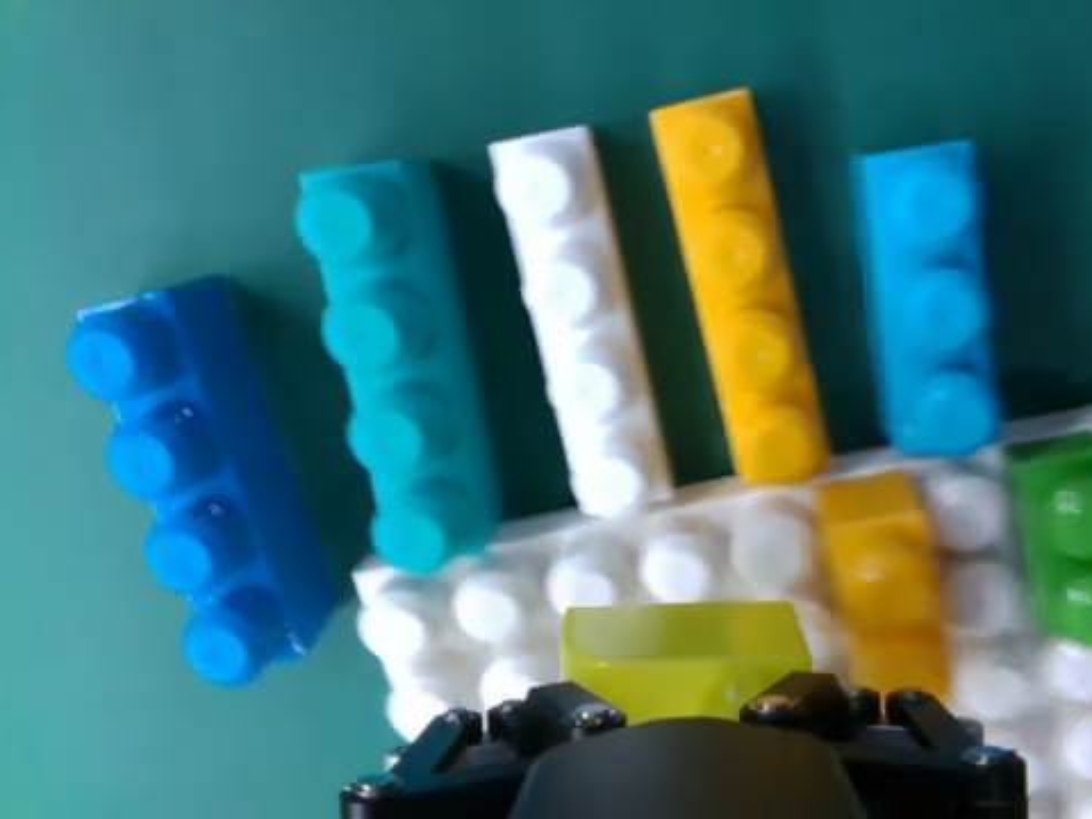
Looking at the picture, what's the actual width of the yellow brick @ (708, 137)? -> 3 centimetres
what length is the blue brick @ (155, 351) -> 12 centimetres
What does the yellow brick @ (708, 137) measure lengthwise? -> 12 centimetres
